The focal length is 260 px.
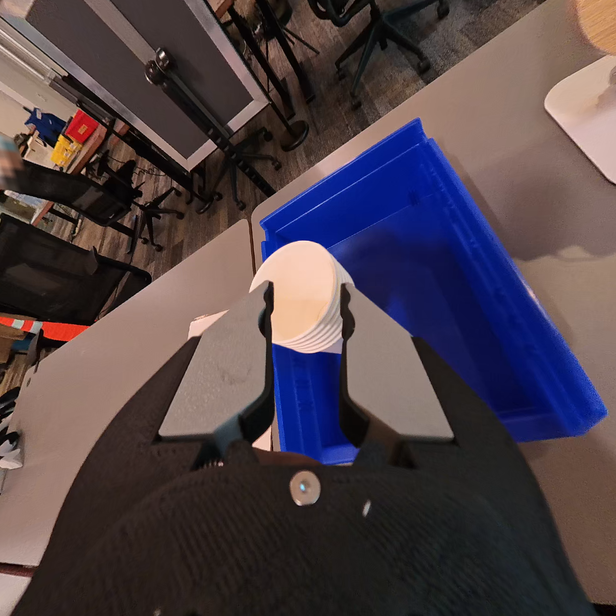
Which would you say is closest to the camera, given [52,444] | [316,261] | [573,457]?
[316,261]

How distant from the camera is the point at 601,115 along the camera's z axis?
259 mm

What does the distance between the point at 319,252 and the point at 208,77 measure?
19.57 inches

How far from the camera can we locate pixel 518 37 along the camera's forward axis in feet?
1.111

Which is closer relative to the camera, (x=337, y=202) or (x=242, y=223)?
(x=337, y=202)

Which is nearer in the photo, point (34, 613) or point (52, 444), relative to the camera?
point (34, 613)

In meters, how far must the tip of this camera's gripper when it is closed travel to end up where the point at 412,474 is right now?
0.113

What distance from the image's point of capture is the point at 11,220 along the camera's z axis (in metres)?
1.258

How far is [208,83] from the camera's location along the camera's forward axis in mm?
464

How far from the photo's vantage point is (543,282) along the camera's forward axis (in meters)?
0.247

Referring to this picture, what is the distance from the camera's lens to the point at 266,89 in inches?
91.11

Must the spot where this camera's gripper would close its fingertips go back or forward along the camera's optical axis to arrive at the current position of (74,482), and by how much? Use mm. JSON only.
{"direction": "back", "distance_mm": 98}

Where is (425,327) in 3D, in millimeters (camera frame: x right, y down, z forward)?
(131, 21, 287)

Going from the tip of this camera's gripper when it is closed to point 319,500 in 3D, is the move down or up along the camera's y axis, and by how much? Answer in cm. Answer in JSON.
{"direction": "down", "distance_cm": 5.1}

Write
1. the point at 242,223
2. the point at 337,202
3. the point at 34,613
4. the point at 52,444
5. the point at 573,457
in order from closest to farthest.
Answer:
the point at 34,613
the point at 573,457
the point at 337,202
the point at 242,223
the point at 52,444

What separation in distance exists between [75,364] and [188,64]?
855mm

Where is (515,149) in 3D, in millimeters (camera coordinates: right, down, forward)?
(240, -183, 298)

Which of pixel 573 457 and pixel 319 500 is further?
pixel 573 457

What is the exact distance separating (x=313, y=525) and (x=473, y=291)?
291 mm

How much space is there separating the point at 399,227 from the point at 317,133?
1.777 metres

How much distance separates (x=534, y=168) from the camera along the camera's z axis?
281mm

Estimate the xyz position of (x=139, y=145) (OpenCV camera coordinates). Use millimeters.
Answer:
(-1266, -1220, 1941)

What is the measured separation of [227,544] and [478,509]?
4.6 cm

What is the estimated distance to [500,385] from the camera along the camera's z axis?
238 millimetres

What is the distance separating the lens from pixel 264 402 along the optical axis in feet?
0.235

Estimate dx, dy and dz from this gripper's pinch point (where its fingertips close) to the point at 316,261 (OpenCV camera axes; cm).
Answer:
(0.6, -1.7, 2.3)

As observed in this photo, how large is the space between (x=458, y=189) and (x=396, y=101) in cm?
167.3
